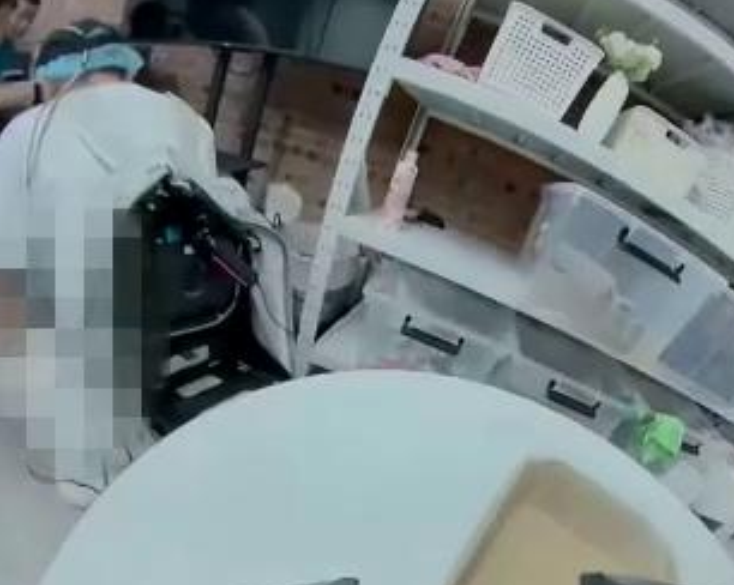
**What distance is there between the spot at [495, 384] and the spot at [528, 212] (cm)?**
Approximately 87.0 cm.

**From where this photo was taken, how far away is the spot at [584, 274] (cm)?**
Approximately 71.9 cm.

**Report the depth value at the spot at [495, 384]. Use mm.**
Approximately 930 mm.

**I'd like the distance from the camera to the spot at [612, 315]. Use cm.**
Approximately 71.6 cm.

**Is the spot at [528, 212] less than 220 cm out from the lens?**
Yes.

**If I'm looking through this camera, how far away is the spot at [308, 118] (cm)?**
Approximately 164.1 cm.

